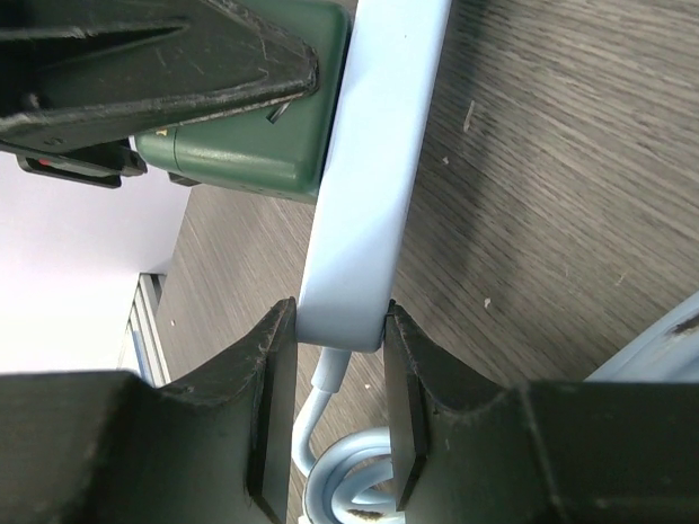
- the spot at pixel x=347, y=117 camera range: 0.128 metres
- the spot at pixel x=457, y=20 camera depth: 0.165 metres
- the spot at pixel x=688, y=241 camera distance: 0.105 metres
